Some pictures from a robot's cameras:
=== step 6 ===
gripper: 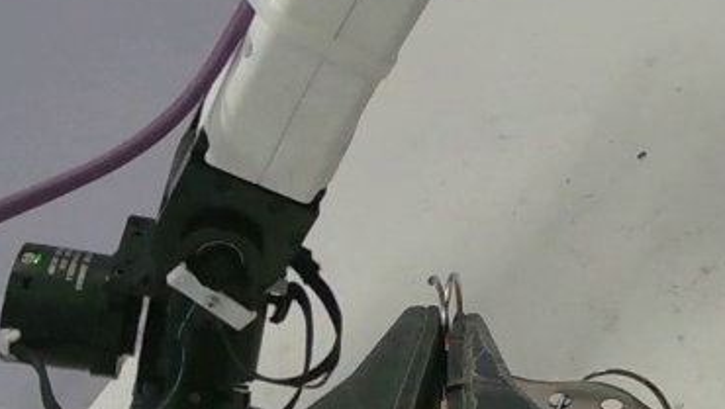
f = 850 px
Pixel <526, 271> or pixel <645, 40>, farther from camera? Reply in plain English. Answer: Probably pixel <645, 40>.
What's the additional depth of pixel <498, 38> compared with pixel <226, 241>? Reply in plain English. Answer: 18.0 in.
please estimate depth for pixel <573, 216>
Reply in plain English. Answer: Looks like 22.2 in.
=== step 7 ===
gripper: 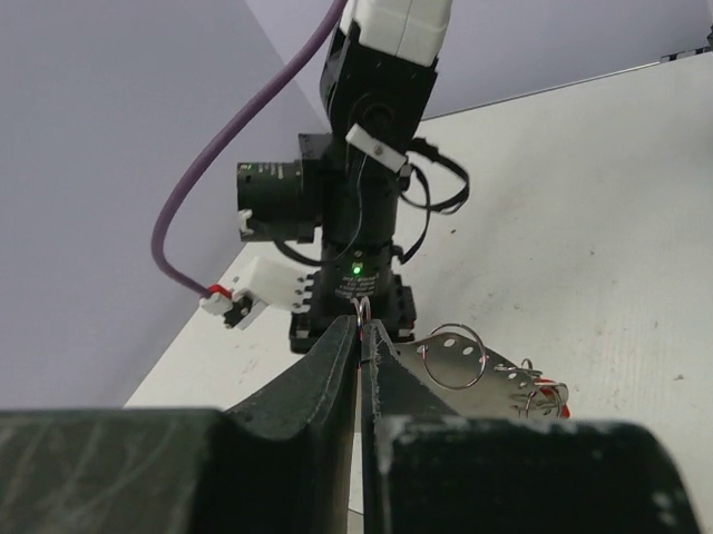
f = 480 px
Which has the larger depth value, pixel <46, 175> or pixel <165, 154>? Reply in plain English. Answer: My answer is pixel <165, 154>.
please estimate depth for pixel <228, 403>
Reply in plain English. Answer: That's 22.7 in.
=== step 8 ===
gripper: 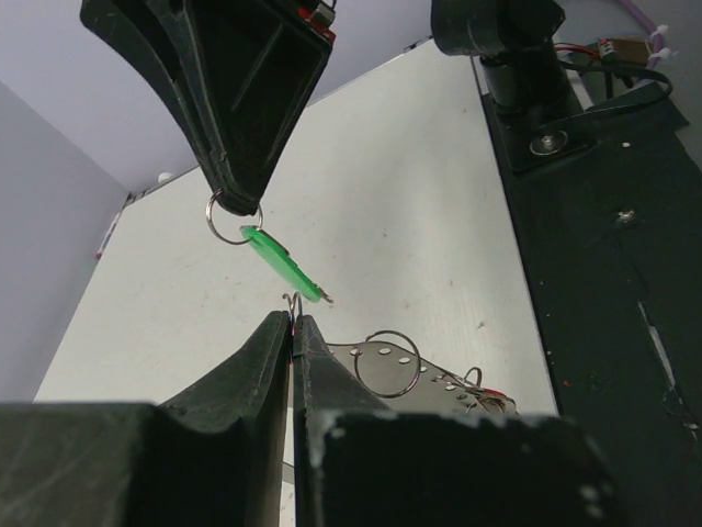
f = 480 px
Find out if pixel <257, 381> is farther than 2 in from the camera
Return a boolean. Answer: True
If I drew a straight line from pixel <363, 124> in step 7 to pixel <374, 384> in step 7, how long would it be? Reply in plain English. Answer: They're about 9.0 in apart.
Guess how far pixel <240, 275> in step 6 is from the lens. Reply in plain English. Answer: 14.5 in from the camera.
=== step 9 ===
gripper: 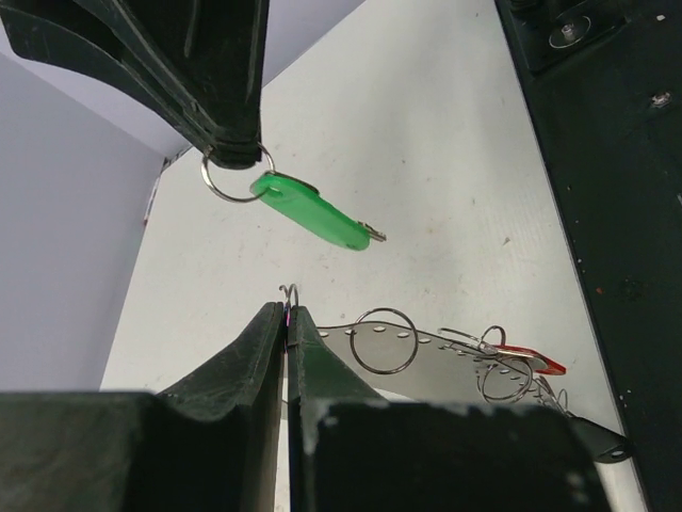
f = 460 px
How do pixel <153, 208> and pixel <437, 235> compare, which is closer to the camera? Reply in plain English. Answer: That would be pixel <437, 235>.
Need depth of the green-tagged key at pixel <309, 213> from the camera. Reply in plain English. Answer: I'd say 6.0 in.
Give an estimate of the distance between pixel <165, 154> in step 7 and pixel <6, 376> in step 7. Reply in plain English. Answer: ~15.2 in
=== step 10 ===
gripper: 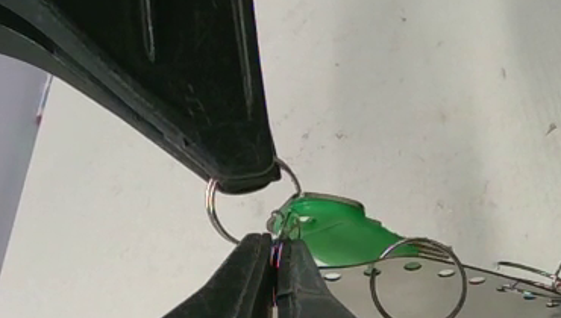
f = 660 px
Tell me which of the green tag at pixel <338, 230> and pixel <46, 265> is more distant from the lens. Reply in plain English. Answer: pixel <46, 265>
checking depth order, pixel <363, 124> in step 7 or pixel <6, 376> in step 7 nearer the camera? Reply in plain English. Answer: The nearer one is pixel <363, 124> in step 7.
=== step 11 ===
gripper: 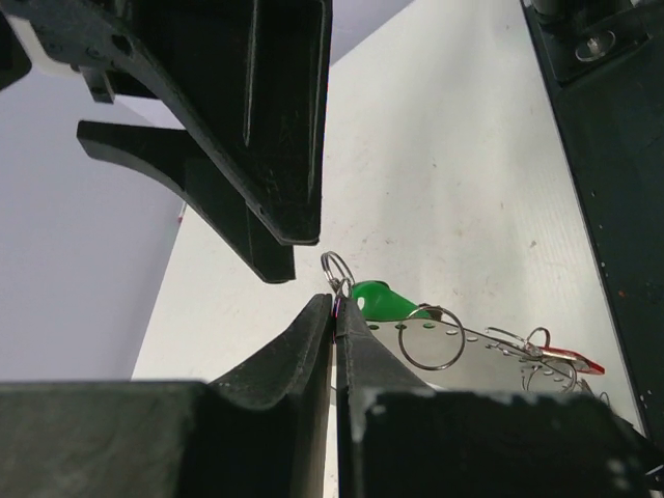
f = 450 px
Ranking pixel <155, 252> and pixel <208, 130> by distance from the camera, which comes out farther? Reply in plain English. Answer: Pixel <155, 252>, it's more distant.
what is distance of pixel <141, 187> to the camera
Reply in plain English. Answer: Pixel <141, 187> sits about 36.5 in away.
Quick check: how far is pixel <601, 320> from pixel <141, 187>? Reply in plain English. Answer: It comes to 34.5 in.
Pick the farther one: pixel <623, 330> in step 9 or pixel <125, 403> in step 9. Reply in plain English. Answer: I'd go with pixel <623, 330> in step 9.
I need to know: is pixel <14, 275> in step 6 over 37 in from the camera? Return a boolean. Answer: False
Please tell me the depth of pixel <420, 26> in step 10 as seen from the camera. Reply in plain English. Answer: I'd say 17.0 in.
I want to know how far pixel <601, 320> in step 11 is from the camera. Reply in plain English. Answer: It's roughly 10.7 in from the lens.
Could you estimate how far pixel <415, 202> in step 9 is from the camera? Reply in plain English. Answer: Approximately 16.9 in.
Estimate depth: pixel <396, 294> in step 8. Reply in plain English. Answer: It's 17.0 in away.
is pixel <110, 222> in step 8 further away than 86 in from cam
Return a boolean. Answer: False
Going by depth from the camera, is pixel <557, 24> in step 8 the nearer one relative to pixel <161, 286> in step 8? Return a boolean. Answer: True
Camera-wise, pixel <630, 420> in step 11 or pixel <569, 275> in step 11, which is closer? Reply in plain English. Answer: pixel <630, 420> in step 11
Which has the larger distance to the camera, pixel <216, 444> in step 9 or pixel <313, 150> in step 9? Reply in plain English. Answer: Pixel <313, 150> in step 9, I'd say.
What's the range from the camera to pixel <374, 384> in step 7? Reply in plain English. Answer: The depth is 3.6 in.
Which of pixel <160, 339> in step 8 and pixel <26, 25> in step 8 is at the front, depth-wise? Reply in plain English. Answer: Pixel <160, 339> in step 8 sits closer.
